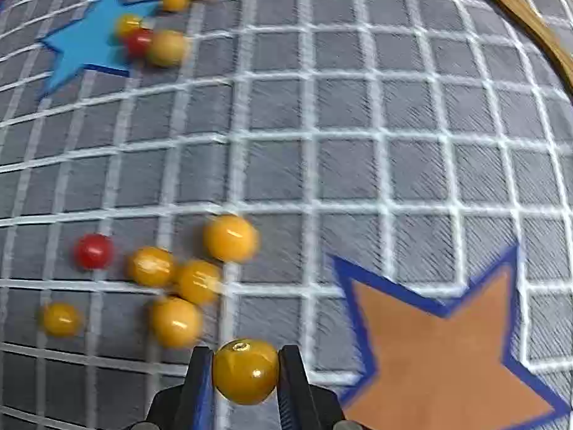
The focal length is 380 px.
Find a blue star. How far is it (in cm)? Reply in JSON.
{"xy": [85, 42], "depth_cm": 25.5}
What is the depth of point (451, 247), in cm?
17.5
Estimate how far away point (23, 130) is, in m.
0.247
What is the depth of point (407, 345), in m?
0.170
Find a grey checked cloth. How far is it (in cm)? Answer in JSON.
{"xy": [374, 118], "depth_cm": 19.6}
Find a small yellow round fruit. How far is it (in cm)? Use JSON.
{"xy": [244, 367], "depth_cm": 10.6}
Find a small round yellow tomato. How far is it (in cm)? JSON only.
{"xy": [151, 266], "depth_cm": 18.4}
